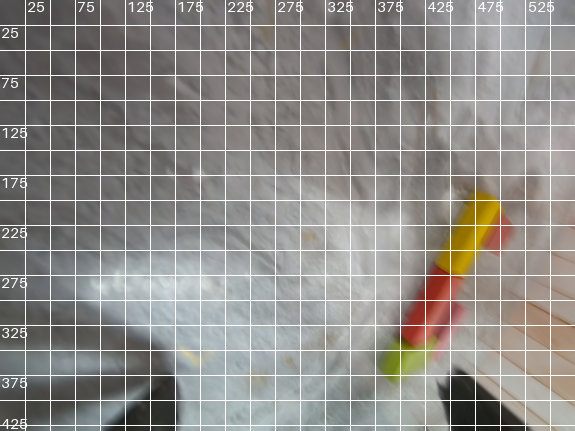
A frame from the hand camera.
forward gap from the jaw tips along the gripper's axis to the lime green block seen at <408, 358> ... 8.9 cm
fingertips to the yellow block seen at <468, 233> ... 15.9 cm
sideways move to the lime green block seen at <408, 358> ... right 7.8 cm
